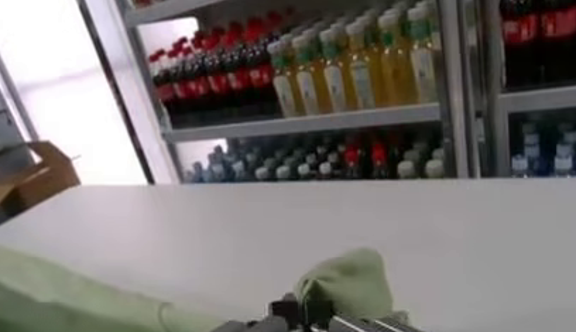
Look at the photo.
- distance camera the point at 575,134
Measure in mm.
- I'd estimate 1026 mm.
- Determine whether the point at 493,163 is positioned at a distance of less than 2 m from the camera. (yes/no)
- yes
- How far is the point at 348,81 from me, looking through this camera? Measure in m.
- Maybe 1.128 m.
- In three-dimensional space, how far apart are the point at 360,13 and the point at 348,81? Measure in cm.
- Estimated: 20.6 cm.
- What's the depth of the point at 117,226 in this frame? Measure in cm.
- 67.3 cm from the camera.
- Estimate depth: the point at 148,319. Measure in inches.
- Somewhere near 13.6 in.
